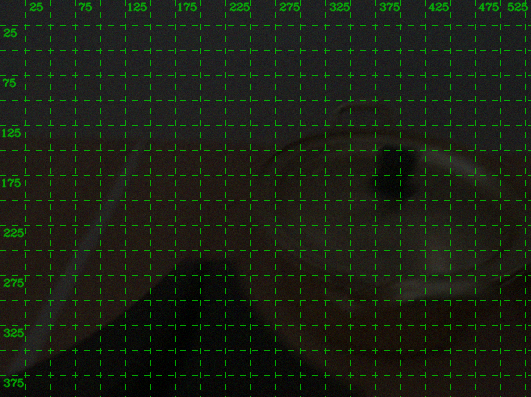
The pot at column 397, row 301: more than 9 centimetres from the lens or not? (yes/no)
Yes
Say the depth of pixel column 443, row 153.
Approximately 32.9 centimetres
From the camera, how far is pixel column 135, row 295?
Approximately 31.1 centimetres
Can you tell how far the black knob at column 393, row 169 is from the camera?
Approximately 26.9 centimetres
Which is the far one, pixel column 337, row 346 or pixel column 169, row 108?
Pixel column 169, row 108
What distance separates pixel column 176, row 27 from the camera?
Approximately 43.6 centimetres
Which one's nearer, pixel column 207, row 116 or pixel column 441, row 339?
Pixel column 441, row 339
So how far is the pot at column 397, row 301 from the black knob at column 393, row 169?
Approximately 9.5 centimetres
